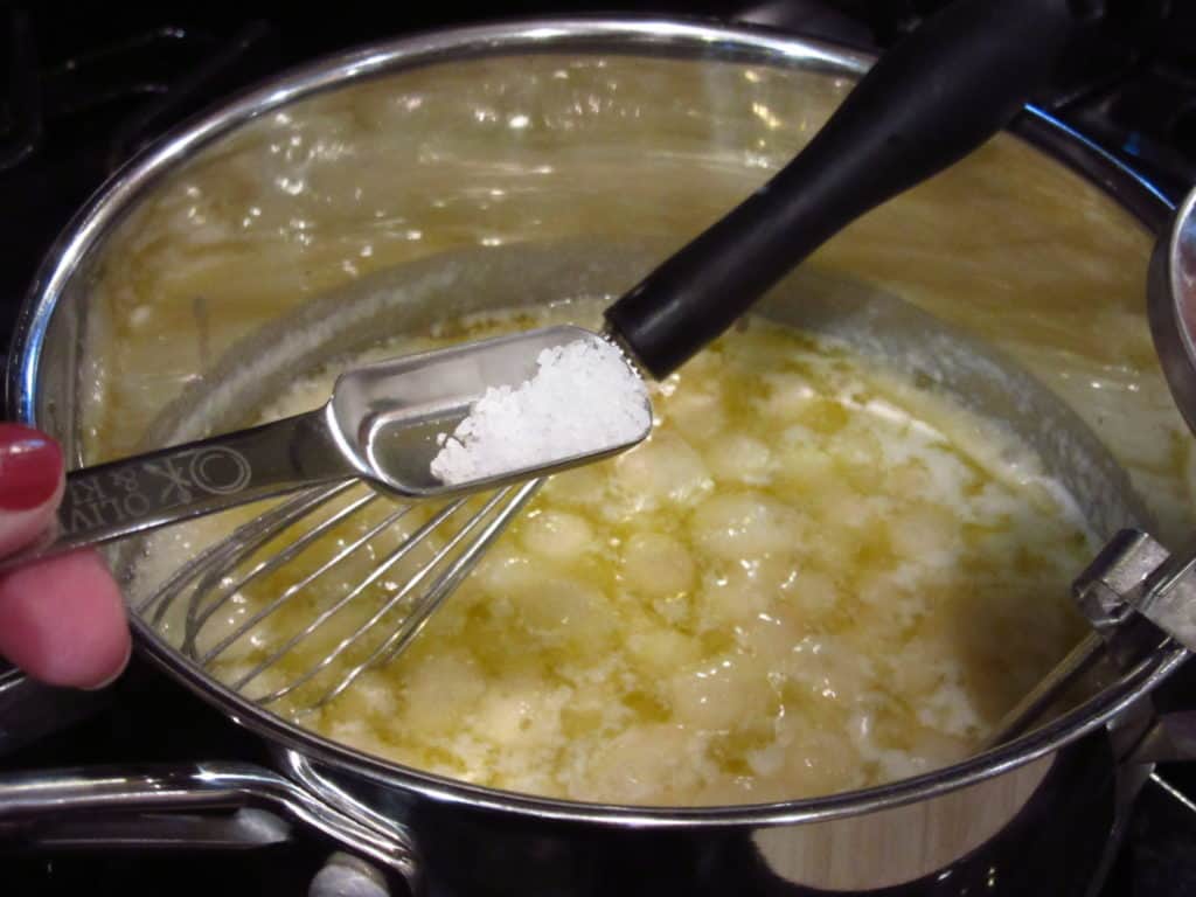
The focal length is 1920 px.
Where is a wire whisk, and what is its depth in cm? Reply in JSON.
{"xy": [327, 588], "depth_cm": 35.9}
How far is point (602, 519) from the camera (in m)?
0.375
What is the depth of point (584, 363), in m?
0.308
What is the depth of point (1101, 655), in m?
0.297
